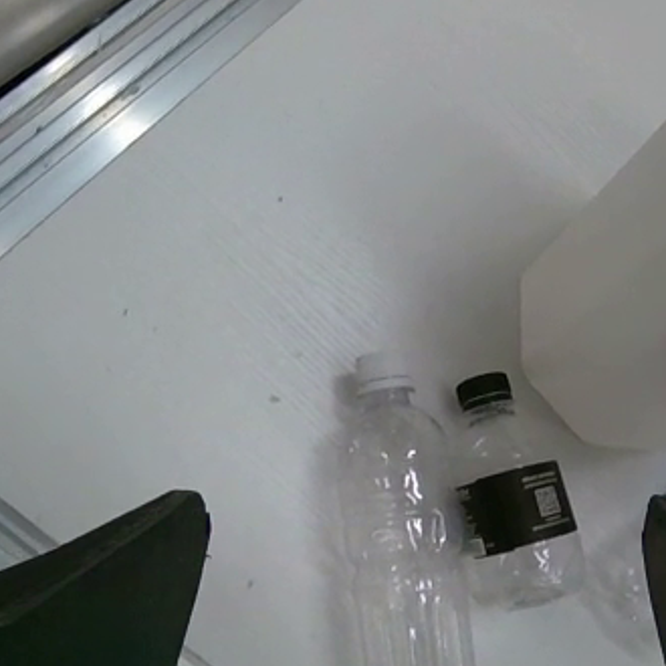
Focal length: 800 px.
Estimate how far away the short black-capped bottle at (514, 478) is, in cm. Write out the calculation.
Actual size ≈ 13.2 cm
Edges: (501, 373), (531, 603)
Apparent size = sqrt((531 - 501)^2 + (603 - 373)^2) = 232 px
Depth = focal length * actual size / apparent size = 800 * 13.2 / 232 = 45.5 cm
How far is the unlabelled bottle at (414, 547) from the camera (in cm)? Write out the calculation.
Actual size ≈ 5.9 cm
Edges: (349, 555), (457, 542)
Apparent size = sqrt((457 - 349)^2 + (555 - 542)^2) = 109 px
Depth = focal length * actual size / apparent size = 800 * 5.9 / 109 = 43.3 cm
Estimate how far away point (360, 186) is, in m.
0.486
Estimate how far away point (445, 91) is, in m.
0.513
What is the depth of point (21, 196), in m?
0.427
